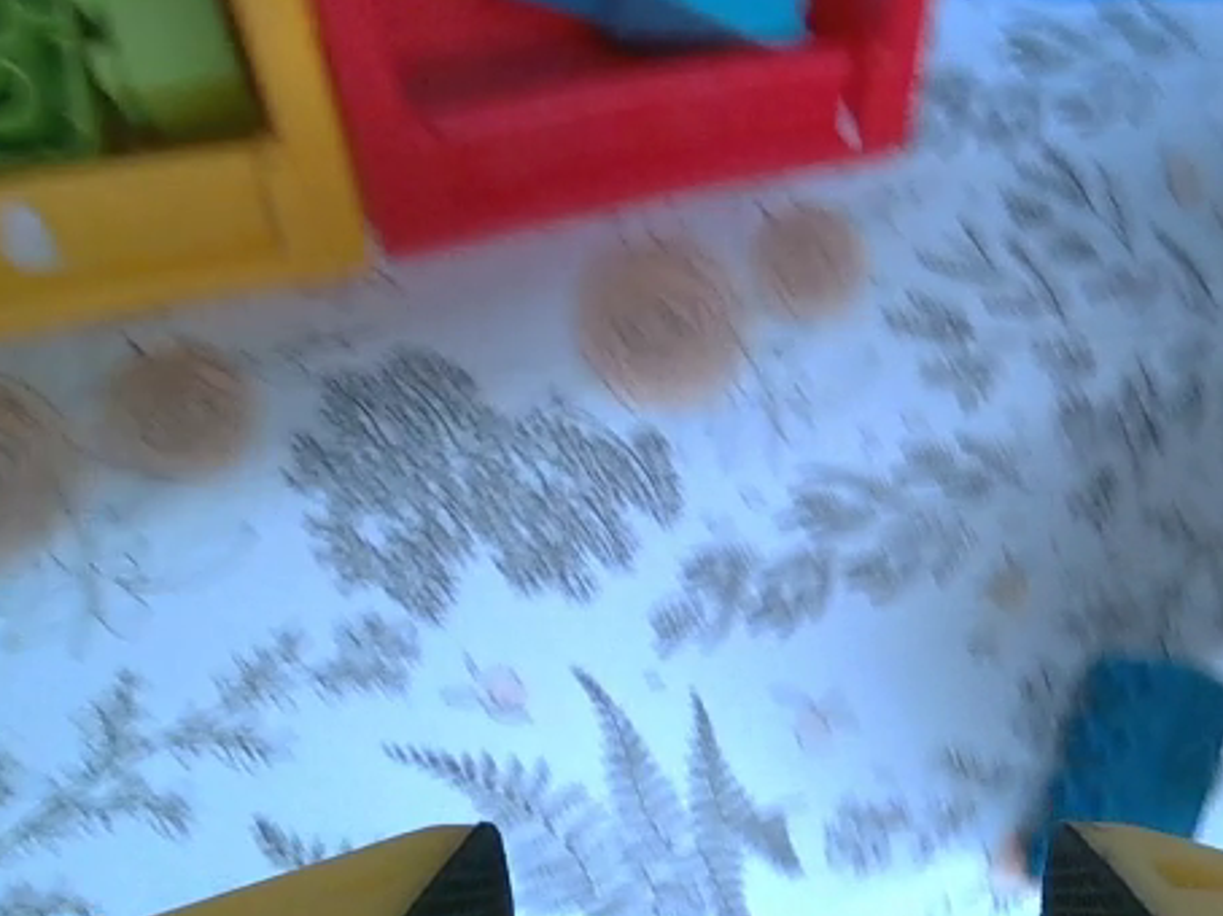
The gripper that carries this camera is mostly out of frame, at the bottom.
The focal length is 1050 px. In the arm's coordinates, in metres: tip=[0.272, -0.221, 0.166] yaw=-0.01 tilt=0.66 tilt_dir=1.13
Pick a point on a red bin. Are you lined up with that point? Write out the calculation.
Red bin: at (642, 114)
Where the gripper would land, going straight down: (570, 730)
Error right in the picture ~ 0.007 m
Error up in the picture ~ 0.125 m
Picture right, in the arm's axes = (cos(yaw), sin(yaw)) = (cos(-0.01), sin(-0.01)) = (1.000, -0.010)
Picture up, in the arm's axes = (-sin(yaw), cos(yaw)) = (0.010, 1.000)
Move = error right * picture right + error up * picture up = 0.007 * (1.000, -0.010) + 0.125 * (0.010, 1.000) = (0.008, 0.125) m
New position = tip + move = (0.272, -0.221) + (0.008, 0.125) = (0.280, -0.096) m
Distance to move = sqrt(0.008**2 + 0.125**2) = 0.125 m
Lined up (within 0.02 m)? 0.125 >= 0.02, so no
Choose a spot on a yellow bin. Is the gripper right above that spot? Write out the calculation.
Yellow bin: at (133, 246)
Where the gripper would land, going straight down: (570, 730)
Error right in the picture ~ -0.085 m
Error up in the picture ~ 0.091 m
Picture right, in the arm's axes = (cos(yaw), sin(yaw)) = (cos(-0.01), sin(-0.01)) = (1.000, -0.010)
Picture up, in the arm's axes = (-sin(yaw), cos(yaw)) = (0.010, 1.000)
Move = error right * picture right + error up * picture up = -0.085 * (1.000, -0.010) + 0.091 * (0.010, 1.000) = (-0.084, 0.092) m
New position = tip + move = (0.272, -0.221) + (-0.084, 0.092) = (0.188, -0.129) m
Distance to move = sqrt((-0.084)**2 + 0.092**2) = 0.125 m
Lined up (within 0.02 m)? 0.125 >= 0.02, so no
